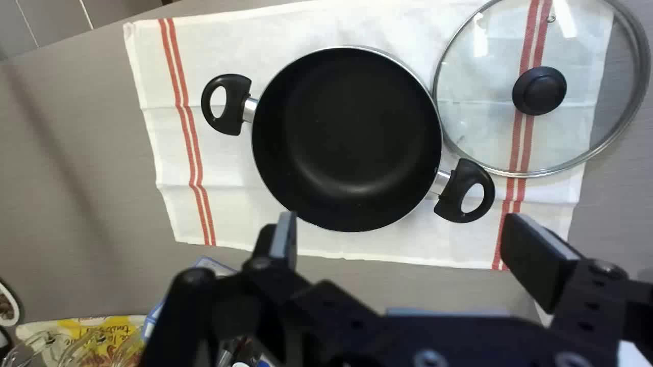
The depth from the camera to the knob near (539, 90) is 44 centimetres.
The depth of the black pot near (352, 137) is 58 centimetres.
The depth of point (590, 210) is 55 centimetres.
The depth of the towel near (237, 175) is 65 centimetres.
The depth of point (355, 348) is 8 centimetres.
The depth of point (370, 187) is 61 centimetres.
